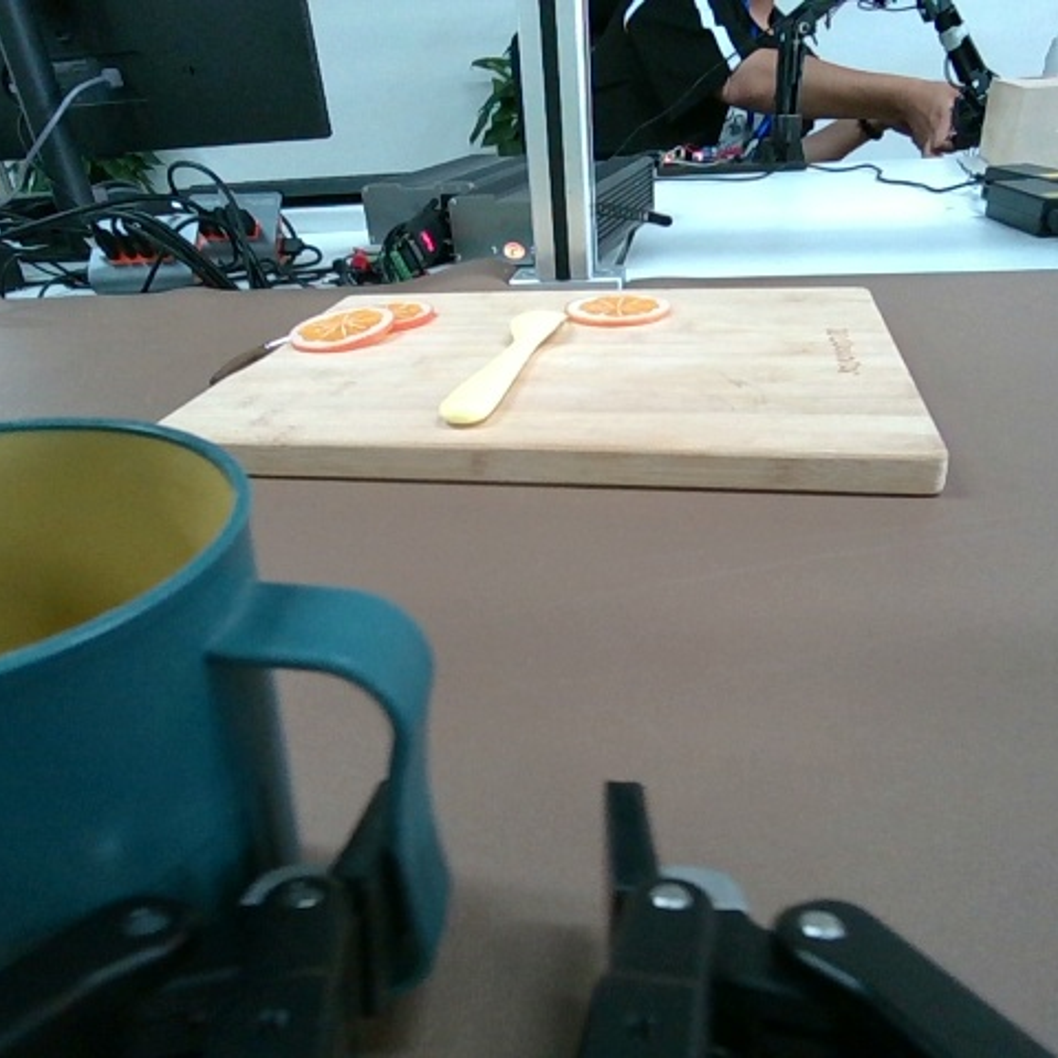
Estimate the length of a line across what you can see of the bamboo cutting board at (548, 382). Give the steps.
True span ≈ 32.5 cm
Opposite edges: (236, 373), (917, 393)
Span in the image = sqrt((917 - 236)^2 + (393 - 373)^2) = 681 px
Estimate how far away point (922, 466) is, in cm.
30.6
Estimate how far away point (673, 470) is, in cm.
32.4
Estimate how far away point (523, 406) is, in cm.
36.8
